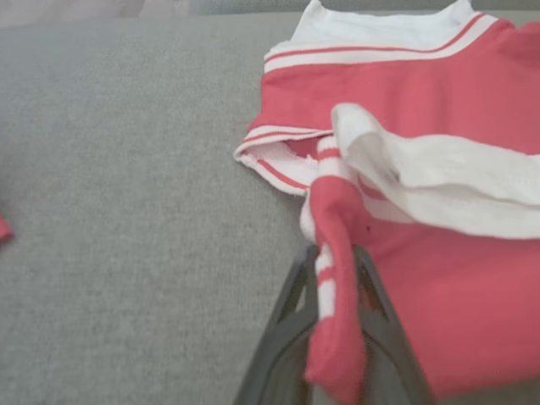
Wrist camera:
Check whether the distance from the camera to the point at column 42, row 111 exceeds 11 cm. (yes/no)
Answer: Yes
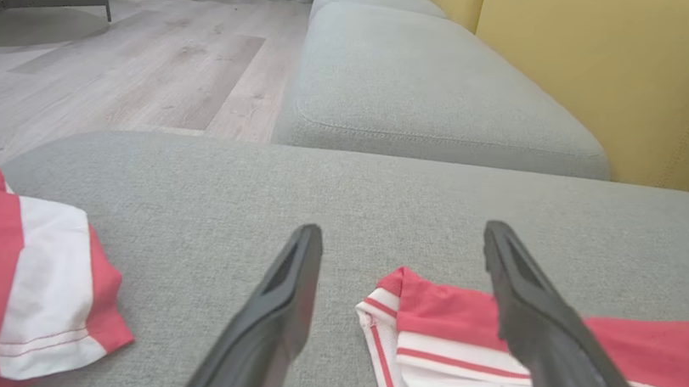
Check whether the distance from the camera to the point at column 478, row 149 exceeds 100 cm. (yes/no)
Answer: No
